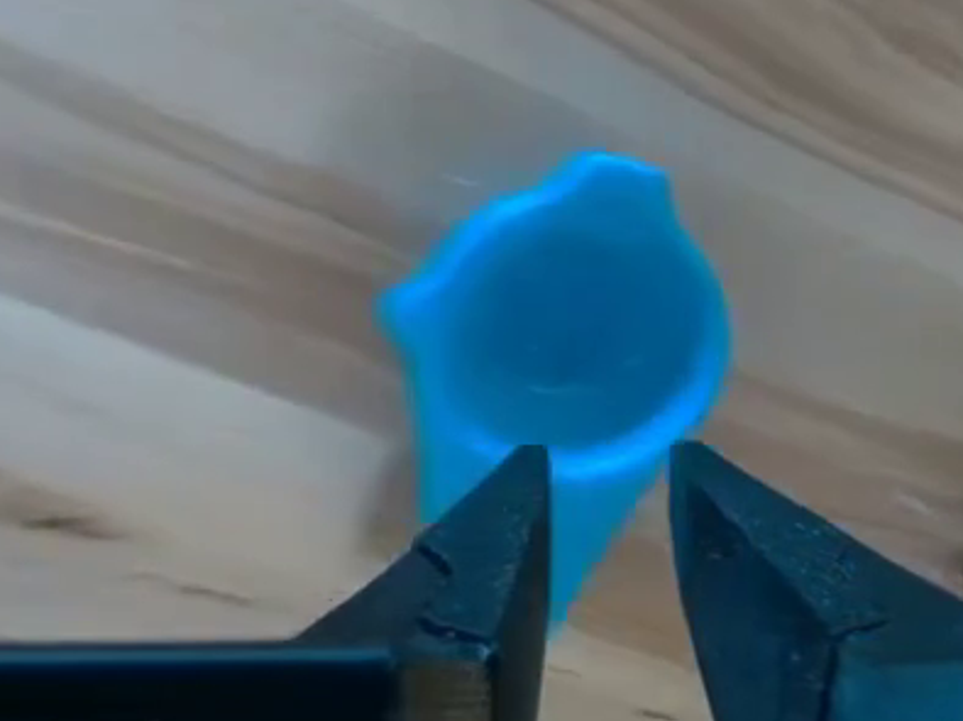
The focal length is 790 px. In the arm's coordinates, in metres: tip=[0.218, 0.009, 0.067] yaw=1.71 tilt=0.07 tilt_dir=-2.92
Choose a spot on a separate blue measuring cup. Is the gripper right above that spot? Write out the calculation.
Separate blue measuring cup: pixel (558, 321)
Going straight down, the gripper lands at: (595, 347)
Offset right in the image ≈ -0.008 m
Offset up in the image ≈ 0.006 m
Image right, in the arm's axes = (cos(yaw), sin(yaw)) = (cos(1.71), sin(1.71)) = (-0.139, 0.990)
Image up, in the arm's axes = (-sin(yaw), cos(yaw)) = (-0.990, -0.139)
Move = offset right × image right + offset up × image up = -0.008 × (-0.139, 0.990) + 0.006 × (-0.990, -0.139) = (-0.005, -0.009) m
Target = tip + move = (0.218, 0.009) + (-0.005, -0.009) = (0.213, 0.000) m
Length of the move = √((-0.005)² + (-0.009)²) = 0.010 m
Lined up (within 0.02 m)? 0.010 < 0.02, so yes
